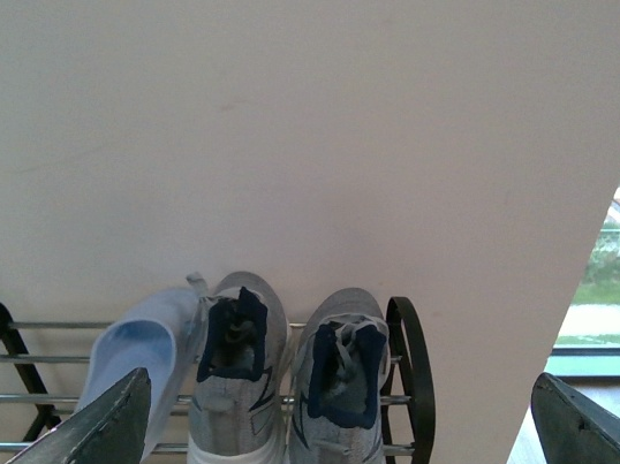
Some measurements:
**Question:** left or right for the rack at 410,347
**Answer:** right

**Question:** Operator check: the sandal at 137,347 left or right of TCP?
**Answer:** left

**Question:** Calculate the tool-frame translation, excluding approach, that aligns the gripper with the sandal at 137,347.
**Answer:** 15.9 cm to the left, 18.7 cm down

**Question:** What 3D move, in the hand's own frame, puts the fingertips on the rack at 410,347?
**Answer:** 8.2 cm to the right, 17.7 cm down, 23.8 cm forward

